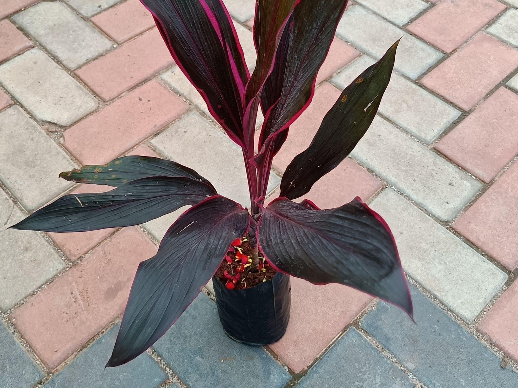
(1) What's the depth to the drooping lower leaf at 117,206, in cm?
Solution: Around 100.3 cm.
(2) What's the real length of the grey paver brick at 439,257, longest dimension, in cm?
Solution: I'd put the grey paver brick at 439,257 at 19.4 cm.
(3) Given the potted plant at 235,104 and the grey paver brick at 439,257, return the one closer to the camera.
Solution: The potted plant is closest.
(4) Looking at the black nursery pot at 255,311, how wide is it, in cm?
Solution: 8.2 cm
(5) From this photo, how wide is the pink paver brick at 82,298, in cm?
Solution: It's about 8.3 cm across.
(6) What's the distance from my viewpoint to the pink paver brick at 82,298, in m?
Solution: I'd say 1.275 m.
